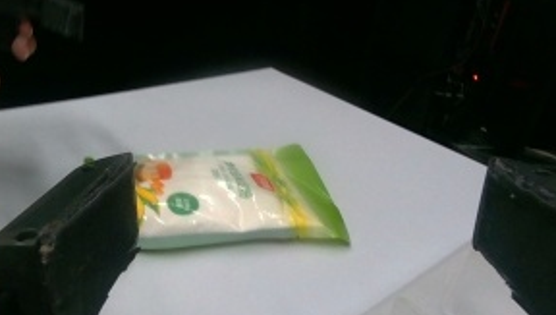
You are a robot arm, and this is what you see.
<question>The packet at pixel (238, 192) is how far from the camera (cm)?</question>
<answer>approx. 36.0 centimetres</answer>
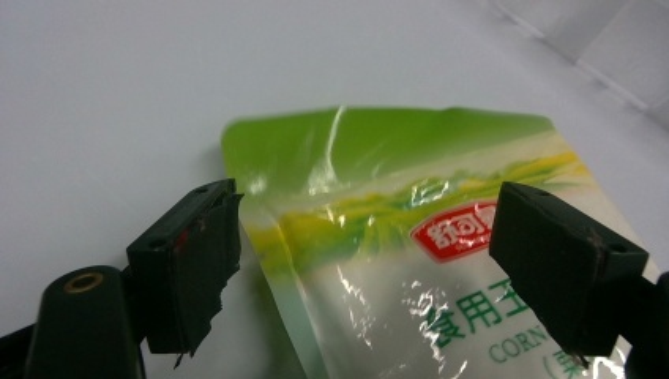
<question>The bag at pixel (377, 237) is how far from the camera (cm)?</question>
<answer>approx. 10.4 centimetres</answer>
